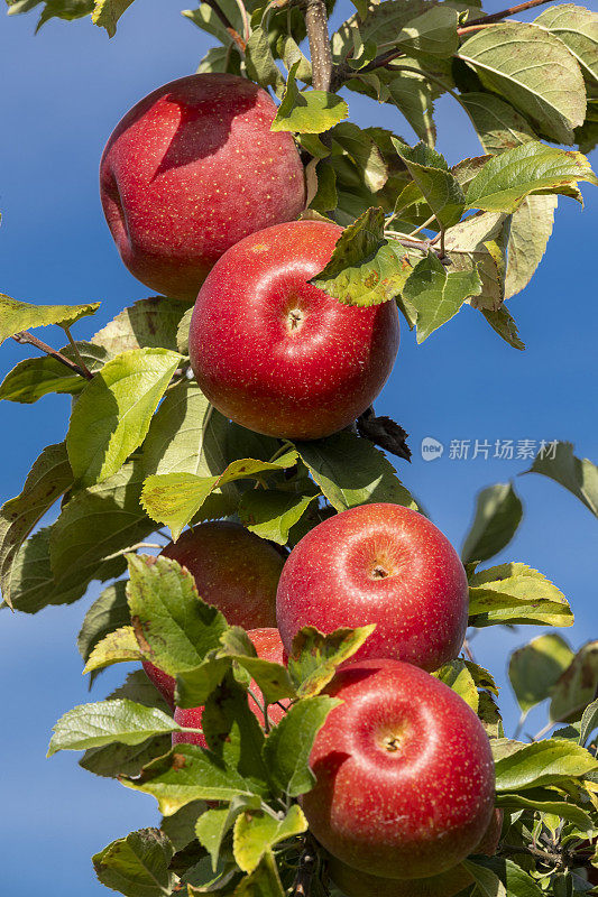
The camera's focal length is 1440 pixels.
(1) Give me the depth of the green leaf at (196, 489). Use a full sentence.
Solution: The estimated depth of the green leaf at (196, 489) from the camera is 19.4 in.
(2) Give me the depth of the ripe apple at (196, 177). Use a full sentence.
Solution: The estimated depth of the ripe apple at (196, 177) from the camera is 21.3 in.
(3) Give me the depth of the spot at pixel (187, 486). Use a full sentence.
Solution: The estimated depth of the spot at pixel (187, 486) from the camera is 19.5 in.
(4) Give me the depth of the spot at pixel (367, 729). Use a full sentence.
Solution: The estimated depth of the spot at pixel (367, 729) from the camera is 16.3 in.
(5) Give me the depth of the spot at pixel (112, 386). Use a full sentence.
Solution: The estimated depth of the spot at pixel (112, 386) from the camera is 21.0 in.
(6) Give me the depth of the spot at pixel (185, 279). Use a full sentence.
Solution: The estimated depth of the spot at pixel (185, 279) from the camera is 22.1 in.
